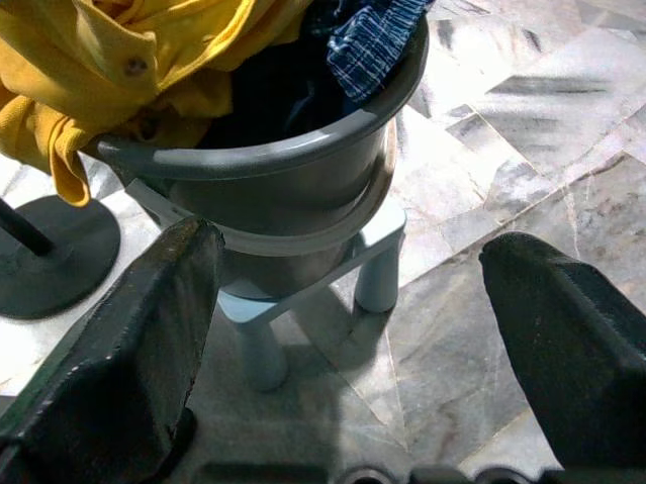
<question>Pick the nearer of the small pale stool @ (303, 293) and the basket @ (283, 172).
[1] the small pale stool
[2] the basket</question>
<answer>[2] the basket</answer>
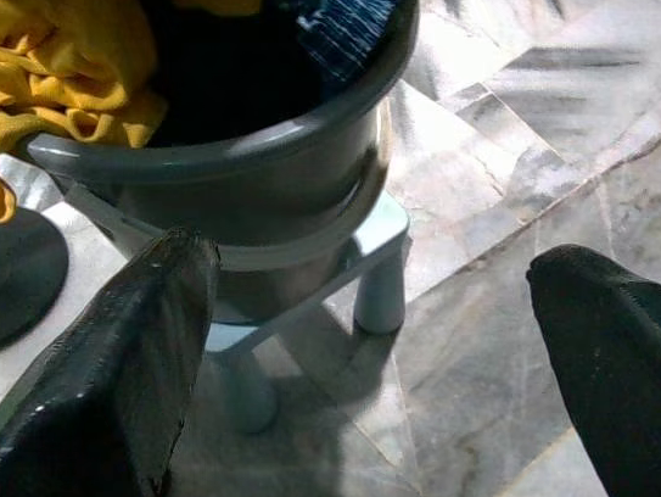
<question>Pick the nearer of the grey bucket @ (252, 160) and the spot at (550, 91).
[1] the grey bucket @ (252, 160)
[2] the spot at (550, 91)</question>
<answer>[1] the grey bucket @ (252, 160)</answer>
